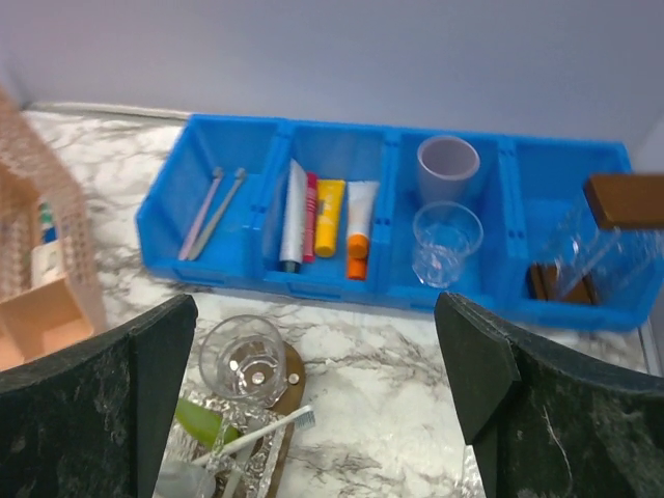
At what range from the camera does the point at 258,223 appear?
19.16 inches

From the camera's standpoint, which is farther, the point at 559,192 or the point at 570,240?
the point at 559,192

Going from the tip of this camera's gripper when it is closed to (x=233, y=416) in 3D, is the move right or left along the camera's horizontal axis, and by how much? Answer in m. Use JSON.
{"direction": "left", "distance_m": 0.084}

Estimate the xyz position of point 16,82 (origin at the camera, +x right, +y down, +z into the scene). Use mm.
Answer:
(-650, -344, 825)

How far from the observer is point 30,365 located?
0.084 metres

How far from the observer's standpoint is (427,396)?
474 millimetres

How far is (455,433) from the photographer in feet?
1.479

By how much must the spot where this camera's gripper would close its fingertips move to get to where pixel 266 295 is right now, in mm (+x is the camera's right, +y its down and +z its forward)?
(-86, 42, 410)

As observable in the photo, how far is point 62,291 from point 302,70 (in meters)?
0.482

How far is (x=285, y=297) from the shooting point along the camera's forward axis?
1.824 feet

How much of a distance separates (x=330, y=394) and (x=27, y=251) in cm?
48.2

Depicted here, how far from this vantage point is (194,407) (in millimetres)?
338

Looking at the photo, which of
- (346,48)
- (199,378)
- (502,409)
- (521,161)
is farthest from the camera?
(346,48)

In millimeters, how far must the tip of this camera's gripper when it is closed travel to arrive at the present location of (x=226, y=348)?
328

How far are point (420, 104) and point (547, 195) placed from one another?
0.813 ft

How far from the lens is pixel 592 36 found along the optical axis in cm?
54.2

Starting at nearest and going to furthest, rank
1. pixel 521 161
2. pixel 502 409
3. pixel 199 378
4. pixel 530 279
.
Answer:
pixel 502 409
pixel 199 378
pixel 530 279
pixel 521 161

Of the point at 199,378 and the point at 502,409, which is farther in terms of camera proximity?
the point at 199,378

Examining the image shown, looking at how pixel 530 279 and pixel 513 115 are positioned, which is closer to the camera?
pixel 530 279

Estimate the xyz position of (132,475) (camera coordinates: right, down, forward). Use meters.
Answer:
(-0.050, 0.055, 0.100)

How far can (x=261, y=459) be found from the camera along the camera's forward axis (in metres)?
0.351

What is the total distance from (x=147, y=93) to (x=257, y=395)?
0.654 meters

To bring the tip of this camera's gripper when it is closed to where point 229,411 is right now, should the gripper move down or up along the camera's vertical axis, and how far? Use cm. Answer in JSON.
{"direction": "down", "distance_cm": 12.9}

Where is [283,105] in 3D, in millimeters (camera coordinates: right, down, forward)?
(-91, -263, 737)

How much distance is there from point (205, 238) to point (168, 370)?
0.504 m

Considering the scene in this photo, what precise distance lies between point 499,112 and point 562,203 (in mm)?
177

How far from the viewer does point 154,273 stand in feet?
1.781
